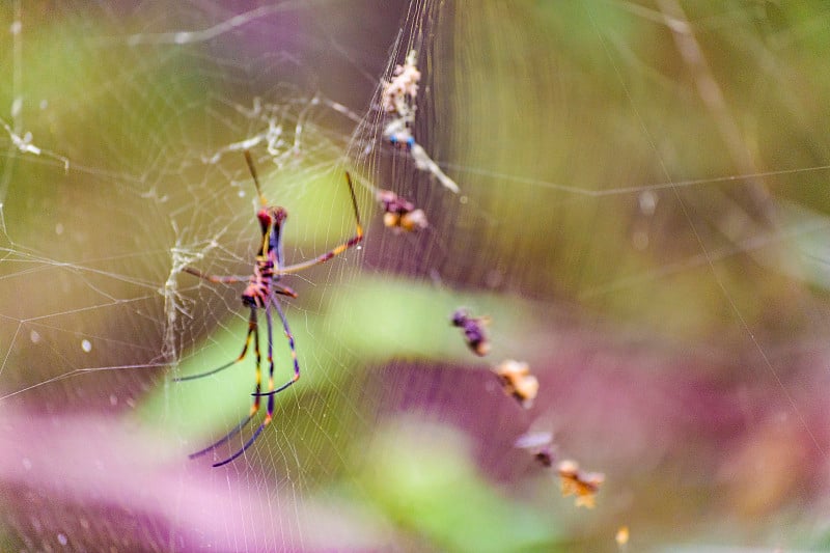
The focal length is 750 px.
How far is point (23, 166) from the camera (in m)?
0.24
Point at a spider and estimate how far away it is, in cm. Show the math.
Location: (268, 300)
Endpoints: (227, 462), (346, 175)
Apparent size = sqrt((346 - 227)^2 + (462 - 175)^2) = 311 px
True size: about 8.1 cm
Distance = focal length * true size / apparent size = 750 * 8.1 / 311 = 19.5 cm
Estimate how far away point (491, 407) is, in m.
0.19
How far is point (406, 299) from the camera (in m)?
0.20
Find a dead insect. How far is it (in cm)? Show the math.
Location: (579, 482)
Endpoints: (559, 463), (595, 503)
Apparent size = sqrt((595 - 559)^2 + (503 - 463)^2) = 54 px
True size: about 1.2 cm
Distance = focal length * true size / apparent size = 750 * 1.2 / 54 = 16.7 cm
